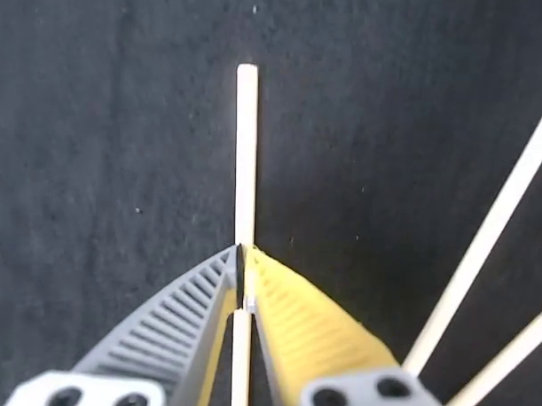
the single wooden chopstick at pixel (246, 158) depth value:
11.7 cm
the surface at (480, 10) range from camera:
10.8 cm
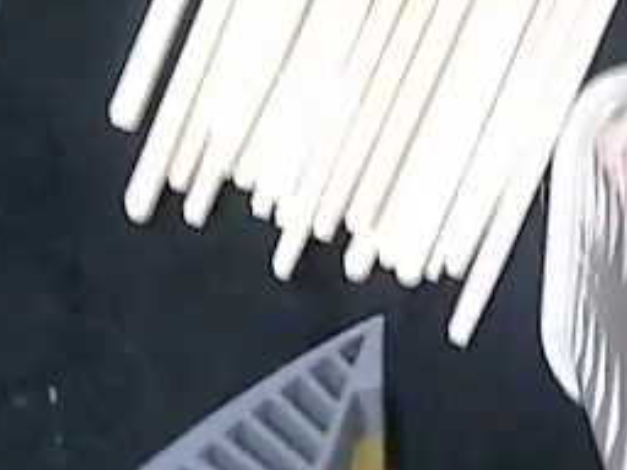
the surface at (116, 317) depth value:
23.8 cm
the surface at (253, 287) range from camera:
23.3 cm
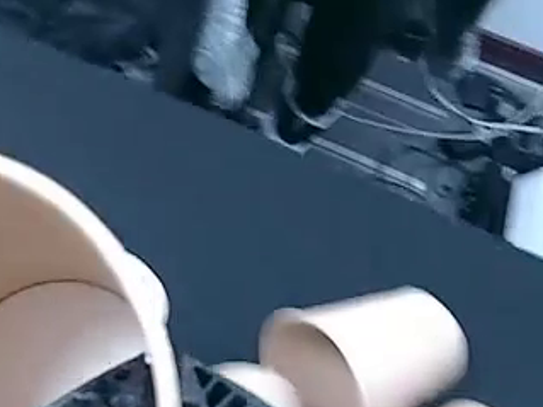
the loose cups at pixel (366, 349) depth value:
36.8 cm
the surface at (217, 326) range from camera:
42.2 cm
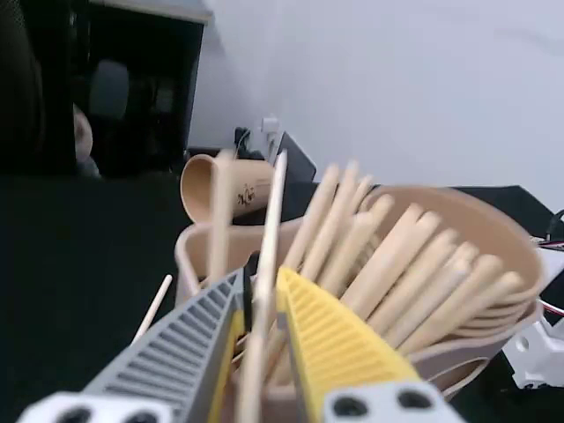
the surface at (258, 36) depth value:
137.5 cm
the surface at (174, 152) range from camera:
152.2 cm
